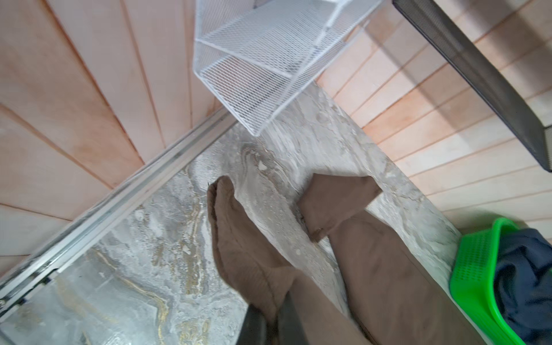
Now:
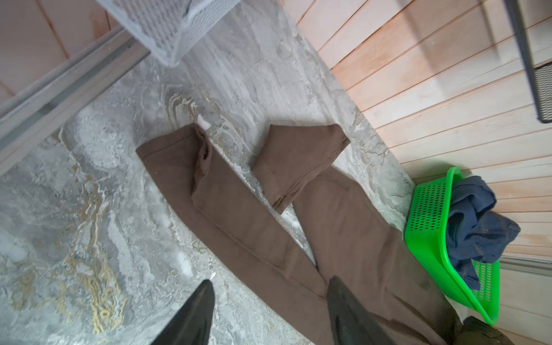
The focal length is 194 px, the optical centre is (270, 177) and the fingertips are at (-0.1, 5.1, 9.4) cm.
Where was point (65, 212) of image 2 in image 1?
[182, 213]
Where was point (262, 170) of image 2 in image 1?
[305, 205]
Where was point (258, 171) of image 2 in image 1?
[302, 205]
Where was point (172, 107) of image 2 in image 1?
[244, 156]
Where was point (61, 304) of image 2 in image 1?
[172, 269]
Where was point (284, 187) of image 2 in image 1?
[322, 221]
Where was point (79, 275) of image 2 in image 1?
[183, 253]
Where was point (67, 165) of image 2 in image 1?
[187, 186]
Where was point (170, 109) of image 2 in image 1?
[243, 157]
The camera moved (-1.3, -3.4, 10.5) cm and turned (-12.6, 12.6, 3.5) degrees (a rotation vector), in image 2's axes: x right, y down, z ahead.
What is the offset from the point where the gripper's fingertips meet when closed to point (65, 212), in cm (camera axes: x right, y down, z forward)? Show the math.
Match in image 1: (182, 213)
Lens distortion: small
Corrected for the turn = (182, 213) rotated by (12.6, -12.6, -3.5) degrees = (128, 179)
Disparity in x = 128 - 65 = 63 px
Pixels from centre = 128 - 270 = -142 px
Depth = (focal length × move right - pixels from centre × move ahead) / disparity = (194 × (-1.3) - (-142) × 10.5) / 63 = (-252.2 - (-1491)) / 63 = 1238.8 / 63 = 19.7 cm
Right of the camera ≈ -20.9 cm
Down from the camera ≈ 3.3 cm
From the fingertips = (right, down, depth) - fingertips = (-20.9, 3.3, 19.7) - (-0.1, 5.1, 9.4) = (-20.8, -1.8, 10.3) cm
Between the fingers? no
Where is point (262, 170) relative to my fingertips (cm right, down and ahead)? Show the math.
Match in image 1: (305, 205)
Lens distortion: small, but non-square pixels can throw off triangulation
Depth ≈ 30.0 cm
Right of the camera = (x - centre x) × depth / focal length = (262 - 270) × 30.0 / 194 = -1.2 cm
Down from the camera = (y - centre y) × depth / focal length = (170 - 177) × 30.0 / 194 = -1.1 cm
From the fingertips = (right, down, depth) - fingertips = (-1.2, -1.1, 30.0) - (-0.1, 5.1, 9.4) = (-1.1, -6.2, 20.6) cm
Between the fingers? no
